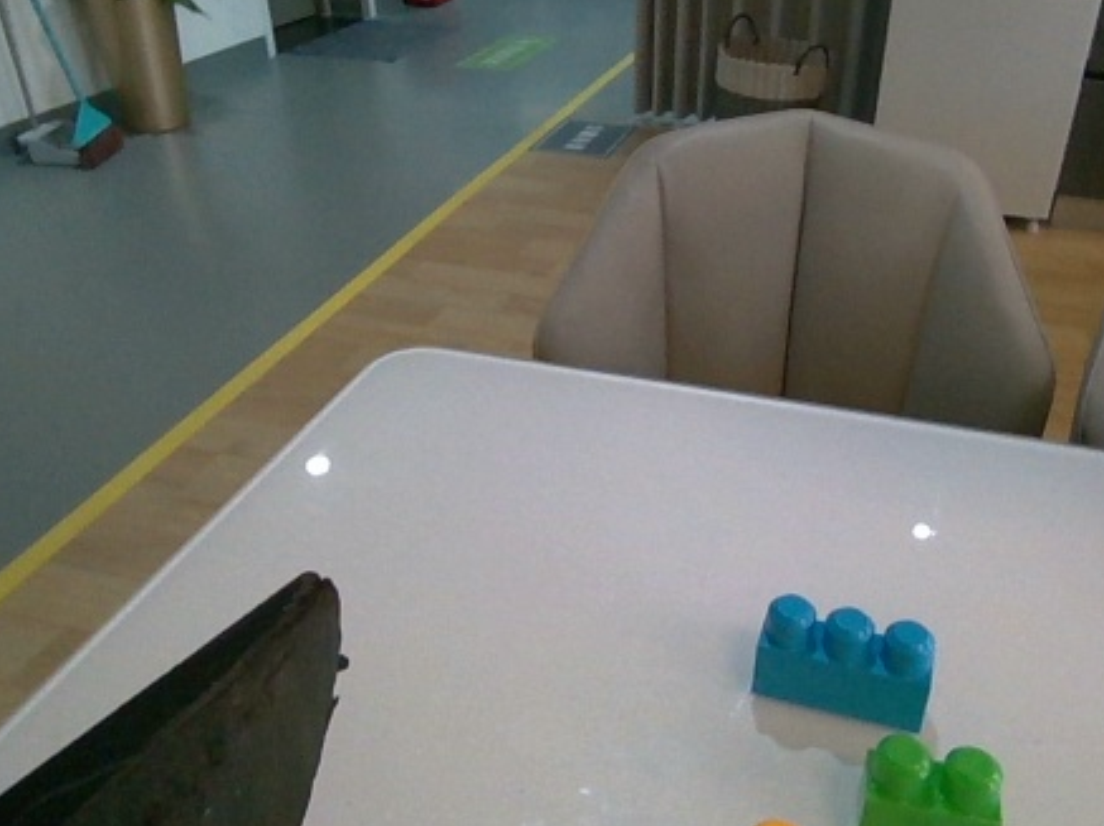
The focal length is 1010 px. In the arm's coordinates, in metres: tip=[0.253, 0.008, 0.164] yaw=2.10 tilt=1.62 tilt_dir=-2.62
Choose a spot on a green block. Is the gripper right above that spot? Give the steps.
Green block: pixel (928, 809)
Spot straight below the gripper: below the picture
Offset right in the picture ≈ 0.129 m
Offset up in the picture ≈ 0.246 m
Picture right, in the arm's axes = (cos(yaw), sin(yaw)) = (cos(2.10), sin(2.10)) = (-0.505, 0.863)
Picture up, in the arm's axes = (-sin(yaw), cos(yaw)) = (-0.863, -0.505)
Move = offset right × picture right + offset up × picture up = 0.129 × (-0.505, 0.863) + 0.246 × (-0.863, -0.505) = (-0.277, -0.013) m
Target = tip + move = (0.253, 0.008) + (-0.277, -0.013) = (-0.024, -0.005) m
Length of the move = √((-0.277)² + (-0.013)²) = 0.277 m
Lined up (within 0.02 m)? 0.277 ≥ 0.02, so no
